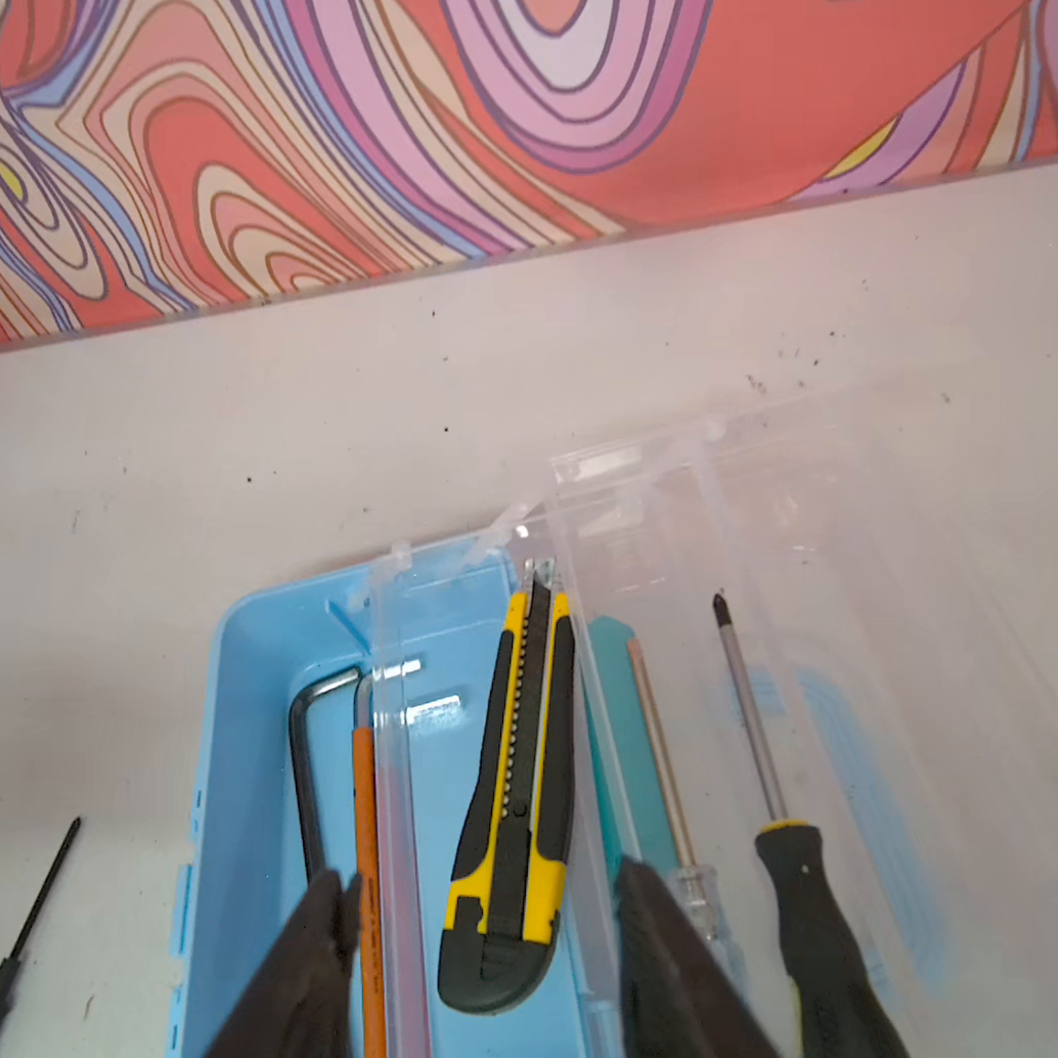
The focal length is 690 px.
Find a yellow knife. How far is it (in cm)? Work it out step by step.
Location: (522, 750)
Endpoints: (475, 787), (573, 802)
Span in the image = √((573 - 475)² + (802 - 787)²) = 99 px
Real span ≈ 3.6 cm
Distance from the camera = focal length × real span / span in the image = 690 × 3.6 / 99 = 25.1 cm
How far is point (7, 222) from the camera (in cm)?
62.7
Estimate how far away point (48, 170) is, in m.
0.585
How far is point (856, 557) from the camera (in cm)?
35.7
